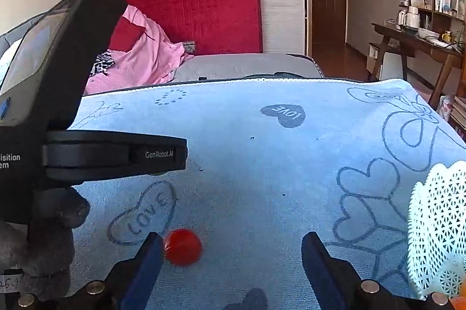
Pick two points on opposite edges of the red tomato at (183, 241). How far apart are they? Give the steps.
Actual size ≈ 2.8 cm
Edge pixels: (183, 228), (183, 266)
Size in pixels = 266 - 228 = 38 px
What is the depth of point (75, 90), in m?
0.094
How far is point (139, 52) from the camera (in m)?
1.484
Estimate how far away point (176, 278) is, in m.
0.172
